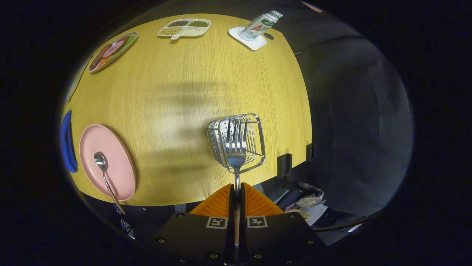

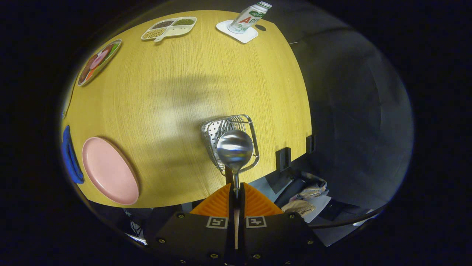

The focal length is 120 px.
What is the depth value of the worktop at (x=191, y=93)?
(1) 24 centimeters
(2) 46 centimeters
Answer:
1
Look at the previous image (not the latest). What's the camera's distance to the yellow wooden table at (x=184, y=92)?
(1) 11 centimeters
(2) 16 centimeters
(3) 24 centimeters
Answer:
3
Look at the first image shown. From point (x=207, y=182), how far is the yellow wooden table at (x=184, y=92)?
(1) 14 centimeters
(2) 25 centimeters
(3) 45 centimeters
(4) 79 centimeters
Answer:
2
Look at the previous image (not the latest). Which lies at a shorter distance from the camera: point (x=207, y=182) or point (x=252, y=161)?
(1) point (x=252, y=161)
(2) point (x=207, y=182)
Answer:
2
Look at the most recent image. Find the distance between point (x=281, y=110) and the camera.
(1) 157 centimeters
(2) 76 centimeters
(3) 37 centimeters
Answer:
3
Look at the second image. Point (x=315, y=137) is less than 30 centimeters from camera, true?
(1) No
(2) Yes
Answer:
1
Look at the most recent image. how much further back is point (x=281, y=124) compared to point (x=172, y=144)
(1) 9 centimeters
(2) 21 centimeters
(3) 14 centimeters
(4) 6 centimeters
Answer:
3
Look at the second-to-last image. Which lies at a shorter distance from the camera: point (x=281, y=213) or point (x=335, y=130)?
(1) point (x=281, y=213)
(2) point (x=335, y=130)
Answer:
1
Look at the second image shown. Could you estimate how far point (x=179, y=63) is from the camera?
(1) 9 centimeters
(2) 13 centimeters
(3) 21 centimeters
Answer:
3
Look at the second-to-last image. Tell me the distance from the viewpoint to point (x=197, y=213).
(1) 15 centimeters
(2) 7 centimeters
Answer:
2
